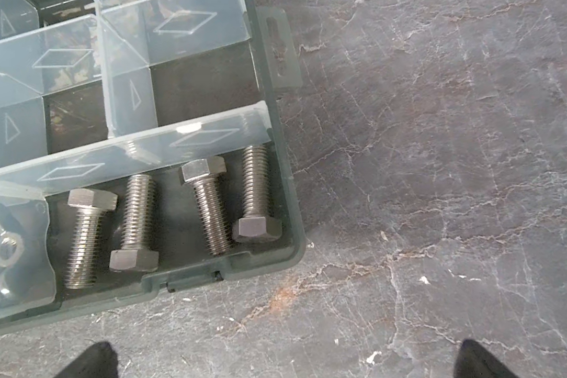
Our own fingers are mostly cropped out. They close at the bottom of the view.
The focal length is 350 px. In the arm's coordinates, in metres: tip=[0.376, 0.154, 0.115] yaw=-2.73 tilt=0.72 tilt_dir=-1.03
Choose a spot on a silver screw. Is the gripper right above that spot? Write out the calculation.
Silver screw: at (93, 200)
Spot straight below the gripper: (303, 312)
Gap right in the picture ≈ -0.111 m
Gap up in the picture ≈ 0.056 m
Picture right, in the arm's axes = (cos(yaw), sin(yaw)) = (cos(-2.73), sin(-2.73)) = (-0.916, -0.400)
Picture up, in the arm's axes = (-sin(yaw), cos(yaw)) = (0.400, -0.916)
Move = gap right × picture right + gap up × picture up = -0.111 × (-0.916, -0.400) + 0.056 × (0.400, -0.916) = (0.124, -0.007) m
Target = tip + move = (0.376, 0.154) + (0.124, -0.007) = (0.500, 0.147) m
Distance to move = √(0.124² + (-0.007)²) = 0.124 m
Lined up (within 0.02 m)? 0.124 ≥ 0.02, so no
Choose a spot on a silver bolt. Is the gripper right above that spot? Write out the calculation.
Silver bolt: at (128, 259)
Spot straight below the gripper: (303, 312)
Gap right in the picture ≈ -0.088 m
Gap up in the picture ≈ 0.026 m
Picture right, in the arm's axes = (cos(yaw), sin(yaw)) = (cos(-2.73), sin(-2.73)) = (-0.916, -0.400)
Picture up, in the arm's axes = (-sin(yaw), cos(yaw)) = (0.400, -0.916)
Move = gap right × picture right + gap up × picture up = -0.088 × (-0.916, -0.400) + 0.026 × (0.400, -0.916) = (0.091, 0.011) m
Target = tip + move = (0.376, 0.154) + (0.091, 0.011) = (0.467, 0.165) m
Distance to move = √(0.091² + 0.011²) = 0.092 m
Lined up (within 0.02 m)? 0.092 ≥ 0.02, so no
